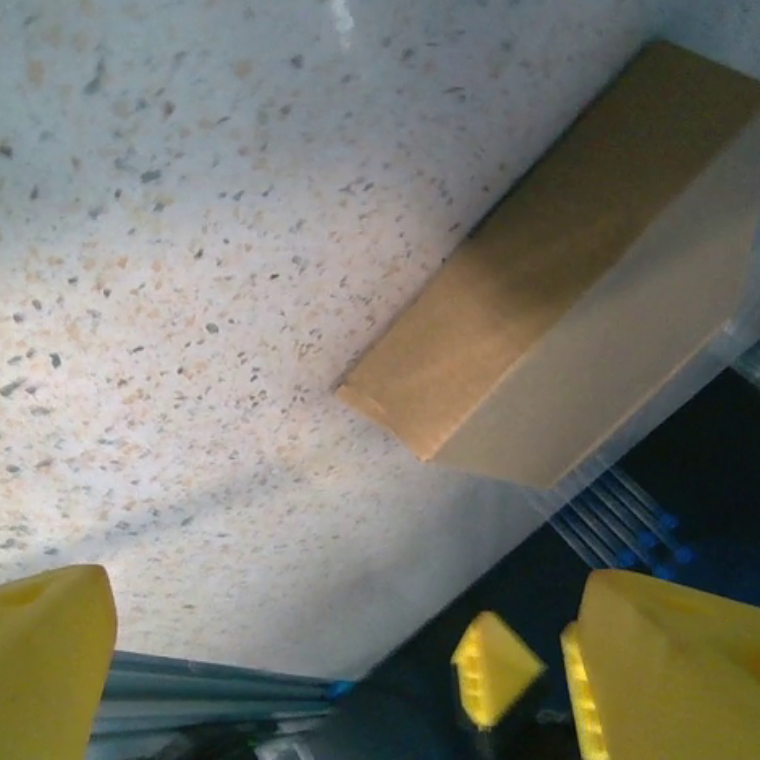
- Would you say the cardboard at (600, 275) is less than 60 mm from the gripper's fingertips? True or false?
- False
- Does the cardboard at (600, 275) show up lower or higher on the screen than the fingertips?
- Higher
